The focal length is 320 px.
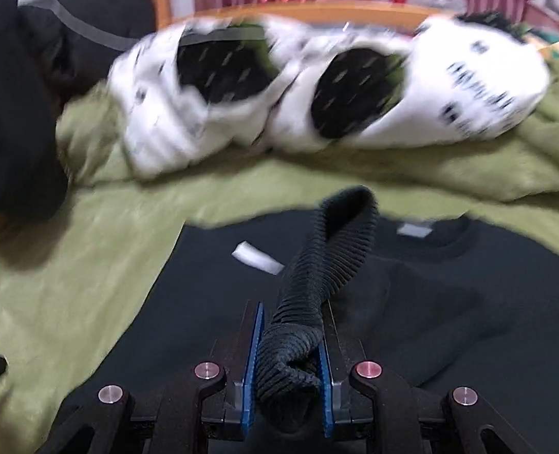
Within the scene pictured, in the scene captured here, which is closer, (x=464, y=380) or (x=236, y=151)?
(x=464, y=380)

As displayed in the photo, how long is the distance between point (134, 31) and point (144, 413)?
79.8 centimetres

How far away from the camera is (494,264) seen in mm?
302

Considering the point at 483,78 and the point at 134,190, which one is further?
the point at 134,190

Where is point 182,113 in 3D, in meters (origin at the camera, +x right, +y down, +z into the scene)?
(-0.146, -0.171, 0.441)

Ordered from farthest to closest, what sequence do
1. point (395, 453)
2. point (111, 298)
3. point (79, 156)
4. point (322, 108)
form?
point (79, 156) → point (322, 108) → point (111, 298) → point (395, 453)

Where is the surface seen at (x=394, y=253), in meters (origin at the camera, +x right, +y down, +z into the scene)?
(0.127, 0.030, 0.333)

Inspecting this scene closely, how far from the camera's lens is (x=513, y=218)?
0.368 meters

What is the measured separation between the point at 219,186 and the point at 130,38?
456mm

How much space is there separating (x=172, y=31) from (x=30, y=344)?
539 mm

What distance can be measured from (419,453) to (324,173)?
46.3 cm

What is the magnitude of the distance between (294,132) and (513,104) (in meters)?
0.333

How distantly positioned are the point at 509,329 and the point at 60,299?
0.511 m

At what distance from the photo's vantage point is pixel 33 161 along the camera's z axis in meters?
0.316

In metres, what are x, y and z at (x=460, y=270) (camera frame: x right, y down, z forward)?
(0.198, 0.047, 0.306)

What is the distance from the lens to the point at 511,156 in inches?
14.57

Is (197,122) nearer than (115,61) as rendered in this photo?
Yes

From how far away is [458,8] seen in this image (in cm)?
112.2

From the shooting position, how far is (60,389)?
9.06 inches

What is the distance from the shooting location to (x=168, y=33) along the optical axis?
470 millimetres

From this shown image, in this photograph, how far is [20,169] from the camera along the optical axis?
0.293m

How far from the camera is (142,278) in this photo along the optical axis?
1.136 ft

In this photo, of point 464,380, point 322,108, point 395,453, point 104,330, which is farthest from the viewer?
point 322,108
